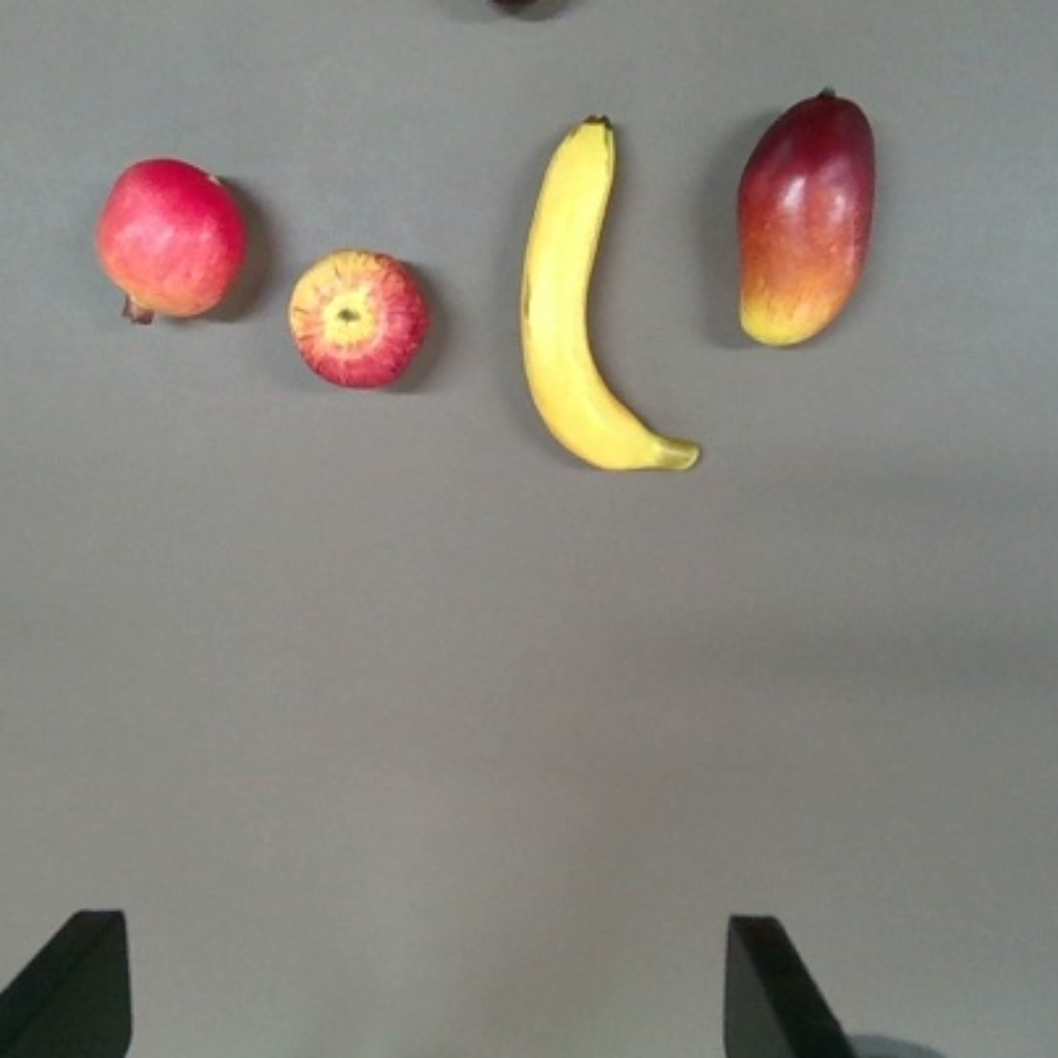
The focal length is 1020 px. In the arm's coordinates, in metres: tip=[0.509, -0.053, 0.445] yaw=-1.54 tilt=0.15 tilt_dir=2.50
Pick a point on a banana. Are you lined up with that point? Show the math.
Banana: at (601, 430)
Spot straight below the gripper: (542, 534)
Offset right in the picture ~ 0.034 m
Offset up in the picture ~ 0.063 m
Picture right, in the arm's axes = (cos(yaw), sin(yaw)) = (cos(-1.54), sin(-1.54)) = (0.031, -1.000)
Picture up, in the arm's axes = (-sin(yaw), cos(yaw)) = (1.000, 0.031)
Move = offset right * picture right + offset up * picture up = 0.034 * (0.031, -1.000) + 0.063 * (1.000, 0.031) = (0.064, -0.032) m
Goal = tip + move = (0.509, -0.053) + (0.064, -0.032) = (0.573, -0.085) m
Distance to move = sqrt(0.064**2 + (-0.032)**2) = 0.072 m
Lined up (within 0.02 m)? 0.072 >= 0.02, so no
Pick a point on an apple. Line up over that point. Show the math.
Apple: at (357, 305)
Spot straight below the gripper: (542, 534)
Offset right in the picture ~ -0.091 m
Offset up in the picture ~ 0.132 m
Picture right, in the arm's axes = (cos(yaw), sin(yaw)) = (cos(-1.54), sin(-1.54)) = (0.031, -1.000)
Picture up, in the arm's axes = (-sin(yaw), cos(yaw)) = (1.000, 0.031)
Move = offset right * picture right + offset up * picture up = -0.091 * (0.031, -1.000) + 0.132 * (1.000, 0.031) = (0.129, 0.095) m
Goal = tip + move = (0.509, -0.053) + (0.129, 0.095) = (0.638, 0.042) m
Distance to move = sqrt(0.129**2 + 0.095**2) = 0.160 m
Already lined up (within 0.02 m)? 0.160 >= 0.02, so no
